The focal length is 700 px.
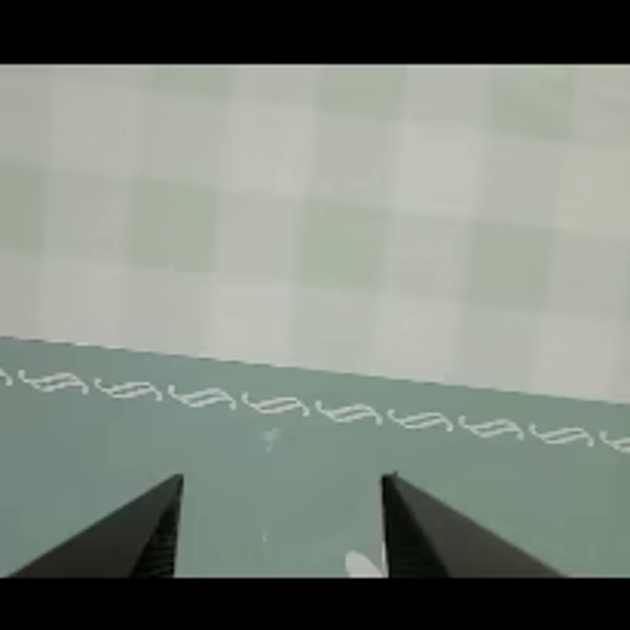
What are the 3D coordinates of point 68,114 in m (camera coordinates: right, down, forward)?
(-0.112, -0.091, 0.320)

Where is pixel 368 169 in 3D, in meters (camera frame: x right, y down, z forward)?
(0.025, -0.068, 0.336)

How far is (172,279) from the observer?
32.9cm

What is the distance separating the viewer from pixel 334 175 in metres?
0.335

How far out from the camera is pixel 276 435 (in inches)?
13.21

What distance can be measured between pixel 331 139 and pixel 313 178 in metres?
0.020

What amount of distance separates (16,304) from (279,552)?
0.173 meters

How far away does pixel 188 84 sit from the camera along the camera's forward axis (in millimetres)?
326

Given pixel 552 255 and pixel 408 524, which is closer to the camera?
pixel 408 524

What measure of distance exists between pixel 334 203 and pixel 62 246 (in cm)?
12.8

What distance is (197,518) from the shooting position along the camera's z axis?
0.332m

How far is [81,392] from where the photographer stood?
326 millimetres

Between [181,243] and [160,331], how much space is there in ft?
0.141

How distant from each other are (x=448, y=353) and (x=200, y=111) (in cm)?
16.3

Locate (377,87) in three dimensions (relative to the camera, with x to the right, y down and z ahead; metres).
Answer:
(0.029, -0.105, 0.335)

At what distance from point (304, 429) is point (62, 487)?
119 mm

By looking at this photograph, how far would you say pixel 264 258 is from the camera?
333 mm

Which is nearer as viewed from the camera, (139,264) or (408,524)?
(408,524)

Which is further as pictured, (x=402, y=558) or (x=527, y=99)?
(x=527, y=99)

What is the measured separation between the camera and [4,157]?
0.318 m

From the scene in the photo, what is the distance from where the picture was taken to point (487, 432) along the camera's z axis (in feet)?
1.136
